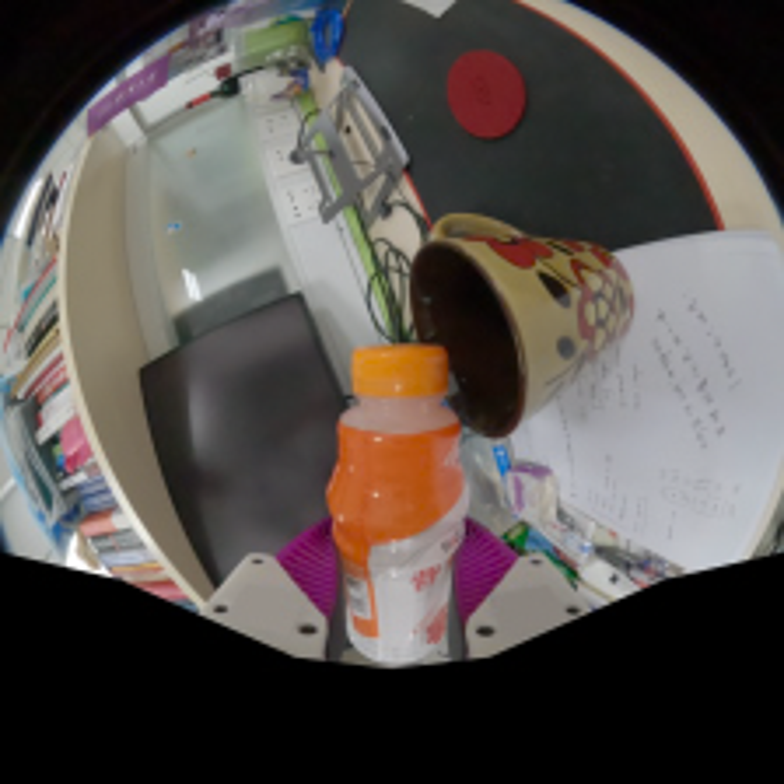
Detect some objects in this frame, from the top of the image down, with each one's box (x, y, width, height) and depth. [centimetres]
1. floral ceramic mug: [410, 214, 224, 224]; 8.6 cm
2. black monitor: [140, 294, 206, 290]; 39.7 cm

